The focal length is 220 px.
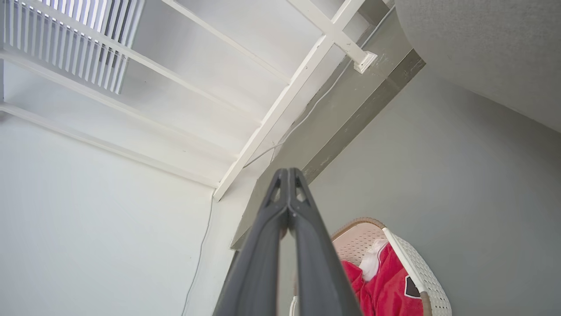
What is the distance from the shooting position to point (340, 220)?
658mm

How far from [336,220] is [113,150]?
89.9cm

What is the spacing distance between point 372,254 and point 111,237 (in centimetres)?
96.6

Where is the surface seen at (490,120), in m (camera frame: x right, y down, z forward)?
(0.435, -0.076, 0.426)

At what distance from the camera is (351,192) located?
665 mm

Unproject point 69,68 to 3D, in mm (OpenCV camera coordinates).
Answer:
(-764, -320, 745)

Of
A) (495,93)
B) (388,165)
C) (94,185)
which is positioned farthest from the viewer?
(94,185)

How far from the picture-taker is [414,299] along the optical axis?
34.2 cm

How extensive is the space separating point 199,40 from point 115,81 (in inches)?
14.01

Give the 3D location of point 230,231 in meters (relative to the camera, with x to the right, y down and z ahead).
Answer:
(-0.247, 0.381, 1.086)

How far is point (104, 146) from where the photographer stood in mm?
843

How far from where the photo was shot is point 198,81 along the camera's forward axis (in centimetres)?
94.5

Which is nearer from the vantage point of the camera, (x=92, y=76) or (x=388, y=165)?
(x=388, y=165)

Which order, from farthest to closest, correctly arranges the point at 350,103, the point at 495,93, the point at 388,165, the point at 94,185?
1. the point at 94,185
2. the point at 350,103
3. the point at 388,165
4. the point at 495,93

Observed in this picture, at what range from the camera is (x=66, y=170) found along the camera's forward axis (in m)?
0.790

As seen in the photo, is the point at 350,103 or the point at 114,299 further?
the point at 114,299

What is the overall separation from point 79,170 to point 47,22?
51.6 centimetres

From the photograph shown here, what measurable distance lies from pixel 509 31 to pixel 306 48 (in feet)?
2.610

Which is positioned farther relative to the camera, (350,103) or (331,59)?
(331,59)

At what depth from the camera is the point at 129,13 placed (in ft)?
2.098

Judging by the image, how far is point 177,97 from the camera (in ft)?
3.162

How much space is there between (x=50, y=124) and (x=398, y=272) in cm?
120.6

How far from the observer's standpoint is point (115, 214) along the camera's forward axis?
85.6cm
